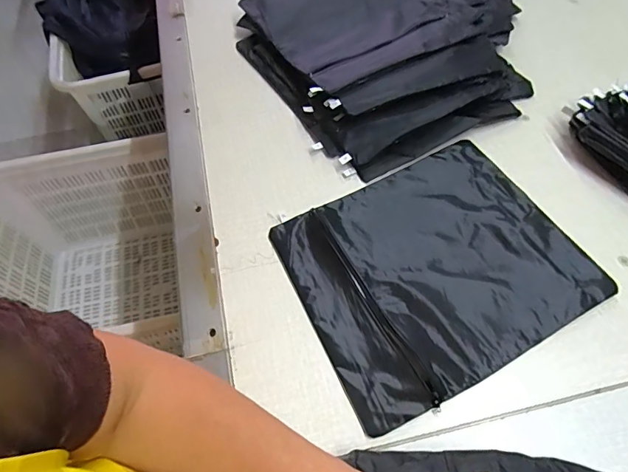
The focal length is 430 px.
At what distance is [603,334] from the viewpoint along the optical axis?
1.554ft

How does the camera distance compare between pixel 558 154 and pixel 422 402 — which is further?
pixel 558 154

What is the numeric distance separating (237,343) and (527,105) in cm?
53.2

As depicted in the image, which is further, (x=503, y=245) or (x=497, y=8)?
(x=497, y=8)

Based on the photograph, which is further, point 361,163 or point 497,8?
point 497,8

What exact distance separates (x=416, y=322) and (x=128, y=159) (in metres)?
1.030

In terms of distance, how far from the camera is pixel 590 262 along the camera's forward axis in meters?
0.506

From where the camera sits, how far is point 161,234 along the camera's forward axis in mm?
1460

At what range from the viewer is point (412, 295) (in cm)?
49.7

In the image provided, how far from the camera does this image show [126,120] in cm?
152.3

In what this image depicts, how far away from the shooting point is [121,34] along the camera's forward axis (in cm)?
150.8

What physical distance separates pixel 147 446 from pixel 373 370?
24.2cm

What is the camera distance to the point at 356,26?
717mm

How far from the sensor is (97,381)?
0.803ft

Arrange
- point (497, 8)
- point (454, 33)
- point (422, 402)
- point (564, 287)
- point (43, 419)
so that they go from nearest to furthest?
point (43, 419) → point (422, 402) → point (564, 287) → point (454, 33) → point (497, 8)

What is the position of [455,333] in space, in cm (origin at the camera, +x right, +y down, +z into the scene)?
(15.3, 10.5, 47.4)

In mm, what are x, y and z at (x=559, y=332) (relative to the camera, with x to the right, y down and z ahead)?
(264, 104, 474)

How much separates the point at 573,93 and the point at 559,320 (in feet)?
1.287

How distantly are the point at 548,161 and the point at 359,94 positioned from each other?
271 millimetres

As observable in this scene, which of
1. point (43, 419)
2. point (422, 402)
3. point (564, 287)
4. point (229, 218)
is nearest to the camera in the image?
point (43, 419)

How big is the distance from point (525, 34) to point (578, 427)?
1.975 feet

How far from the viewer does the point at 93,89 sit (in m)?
1.347

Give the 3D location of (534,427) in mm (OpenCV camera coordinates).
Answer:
(213, 185, 429)
